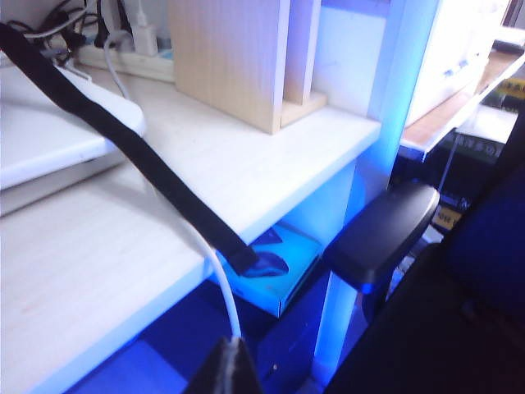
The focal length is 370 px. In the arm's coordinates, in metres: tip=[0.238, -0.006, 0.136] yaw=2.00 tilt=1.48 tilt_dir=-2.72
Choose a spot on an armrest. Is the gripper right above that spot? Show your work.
Armrest: at (385, 234)
Spot straight below the gripper: below the image
Gap right in the image ≈ 0.164 m
Gap up in the image ≈ 0.308 m
Image right, in the arm's axes = (cos(yaw), sin(yaw)) = (cos(2.00), sin(2.00)) = (-0.416, 0.909)
Image up, in the arm's axes = (-sin(yaw), cos(yaw)) = (-0.909, -0.416)
Move = gap right × image right + gap up × image up = 0.164 × (-0.416, 0.909) + 0.308 × (-0.909, -0.416) = (-0.348, 0.021) m
Goal = tip + move = (0.238, -0.006) + (-0.348, 0.021) = (-0.110, 0.015) m
Distance to move = √((-0.348)² + 0.021²) = 0.349 m
Lined up (within 0.02 m)? 0.349 ≥ 0.02, so no
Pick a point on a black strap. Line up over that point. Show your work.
Black strap: at (140, 156)
Spot straight below the gripper: below the image
Gap right in the image ≈ -0.105 m
Gap up in the image ≈ 0.241 m
Image right, in the arm's axes = (cos(yaw), sin(yaw)) = (cos(2.00), sin(2.00)) = (-0.416, 0.909)
Image up, in the arm's axes = (-sin(yaw), cos(yaw)) = (-0.909, -0.416)
Move = gap right × image right + gap up × image up = -0.105 × (-0.416, 0.909) + 0.241 × (-0.909, -0.416) = (-0.175, -0.196) m
Goal = tip + move = (0.238, -0.006) + (-0.175, -0.196) = (0.063, -0.202) m
Distance to move = √((-0.175)² + (-0.196)²) = 0.263 m
Lined up before the move (within 0.02 m)? 0.263 ≥ 0.02, so no
